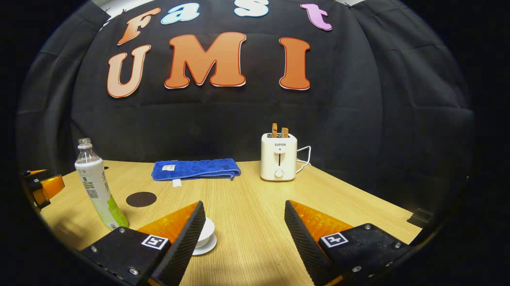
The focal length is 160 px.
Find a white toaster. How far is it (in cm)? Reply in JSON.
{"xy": [278, 162], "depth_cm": 52.3}
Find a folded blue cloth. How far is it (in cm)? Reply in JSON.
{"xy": [194, 169], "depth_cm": 58.1}
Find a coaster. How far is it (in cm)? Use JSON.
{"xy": [141, 198], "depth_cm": 34.6}
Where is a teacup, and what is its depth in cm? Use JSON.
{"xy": [206, 235], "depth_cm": 18.9}
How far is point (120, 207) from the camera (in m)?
0.28
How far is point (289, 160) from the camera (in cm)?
51.7
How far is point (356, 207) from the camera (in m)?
0.29
